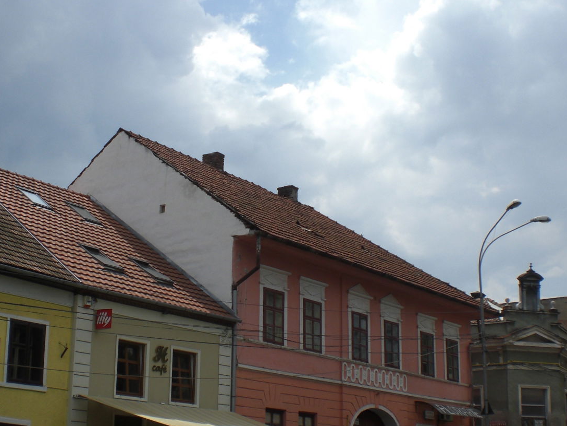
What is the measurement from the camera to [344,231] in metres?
34.0

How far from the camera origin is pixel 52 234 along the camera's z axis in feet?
72.7

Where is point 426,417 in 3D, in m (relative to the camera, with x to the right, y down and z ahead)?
(5.10, 7.31, 31.59)

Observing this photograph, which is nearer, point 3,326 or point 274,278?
point 3,326

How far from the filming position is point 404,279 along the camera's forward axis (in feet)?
101

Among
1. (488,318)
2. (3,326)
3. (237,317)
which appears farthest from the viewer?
(488,318)

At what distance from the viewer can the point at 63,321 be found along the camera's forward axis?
1960cm

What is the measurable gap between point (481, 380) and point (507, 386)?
146cm

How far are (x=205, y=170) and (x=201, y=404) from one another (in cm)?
942

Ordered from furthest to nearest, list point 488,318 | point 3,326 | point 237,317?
point 488,318
point 237,317
point 3,326

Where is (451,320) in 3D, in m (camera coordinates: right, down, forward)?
(6.51, 4.20, 34.56)

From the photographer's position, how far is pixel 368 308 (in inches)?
1170

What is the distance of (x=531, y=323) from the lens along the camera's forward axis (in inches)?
1839

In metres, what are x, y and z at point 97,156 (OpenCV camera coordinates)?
(-6.18, -1.89, 29.09)

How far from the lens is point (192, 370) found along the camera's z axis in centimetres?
2277

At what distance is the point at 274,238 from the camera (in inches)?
973

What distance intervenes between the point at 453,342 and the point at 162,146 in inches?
552

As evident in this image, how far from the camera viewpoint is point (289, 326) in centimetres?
2607

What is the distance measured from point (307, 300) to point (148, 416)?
9.25m

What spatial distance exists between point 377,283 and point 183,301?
9428 mm

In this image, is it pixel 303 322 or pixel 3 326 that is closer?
pixel 3 326

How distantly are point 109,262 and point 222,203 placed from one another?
412cm
